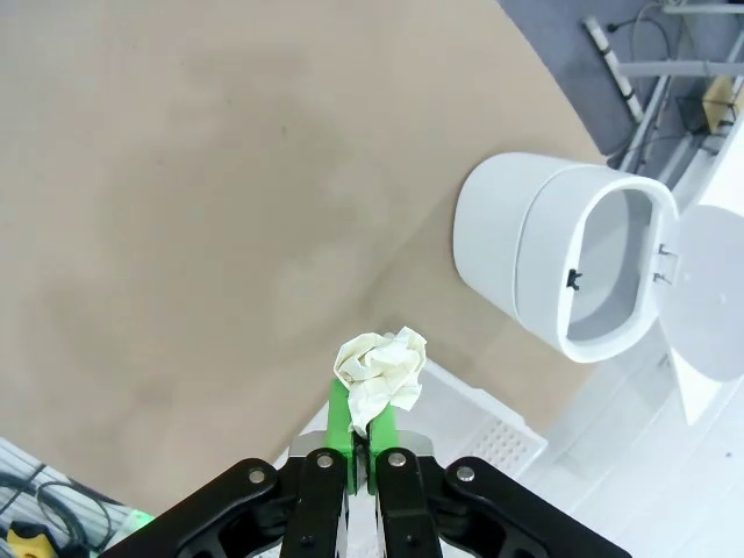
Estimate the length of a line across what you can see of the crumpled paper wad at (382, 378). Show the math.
Physical span: about 2.4 cm
Edges: (347, 389), (423, 367)
Span in the image = sqrt((423 - 347)^2 + (389 - 367)^2) = 79 px
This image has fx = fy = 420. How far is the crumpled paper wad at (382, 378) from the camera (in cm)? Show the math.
Depth = focal length * physical span / span in the image = 420 * 2.4 / 79 = 12.8 cm
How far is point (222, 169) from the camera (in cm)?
27.5
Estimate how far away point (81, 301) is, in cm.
27.2
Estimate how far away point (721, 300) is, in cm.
21.5
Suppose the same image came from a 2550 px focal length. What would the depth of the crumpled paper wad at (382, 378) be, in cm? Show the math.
Depth = focal length * physical span / span in the image = 2550 * 2.4 / 79 = 77.5 cm
